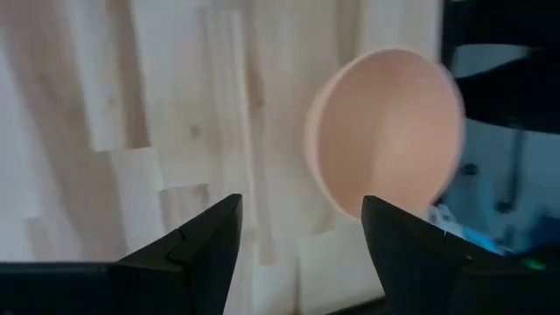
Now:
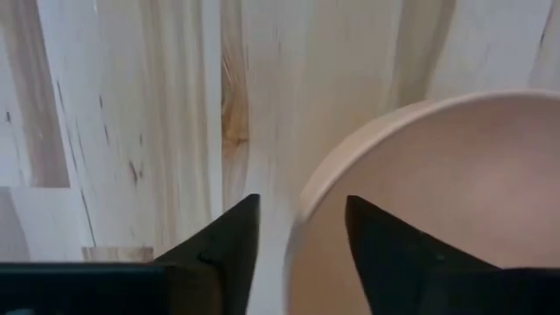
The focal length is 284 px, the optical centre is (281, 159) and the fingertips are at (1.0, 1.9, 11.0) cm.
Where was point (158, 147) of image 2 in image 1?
[209, 113]
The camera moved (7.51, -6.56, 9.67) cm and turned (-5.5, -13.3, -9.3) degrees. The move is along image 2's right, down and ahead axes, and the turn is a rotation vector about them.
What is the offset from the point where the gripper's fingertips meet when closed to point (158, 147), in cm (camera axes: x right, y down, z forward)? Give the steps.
In image 1: (209, 113)
Lens distortion: small
With the camera's turn undone = (209, 113) rotated by (5.5, 13.3, 9.3) degrees = (286, 80)
Disparity in x = 286 − 158 = 128 px
Pixels from centre = 286 − 281 = 5 px
Depth = (focal length × move right − pixels from centre × move ahead) ÷ disparity = (284 × 7.51 − 5 × 9.67) ÷ 128 = (2132.84 − 48.35) ÷ 128 = 2084.49 ÷ 128 = 16.3 cm
Right of the camera = (x − centre x) × depth ÷ focal length = (158 − 281) × 16.3 ÷ 284 = -7.1 cm
Down from the camera = (y − centre y) × depth ÷ focal length = (147 − 159) × 16.3 ÷ 284 = -0.7 cm
Offset = (right, down, depth) − fingertips = (-7.1, -0.7, 16.3) − (1.0, 1.9, 11.0) = (-8.1, -2.6, 5.3) cm
Would closing now pinch that exact spot? no
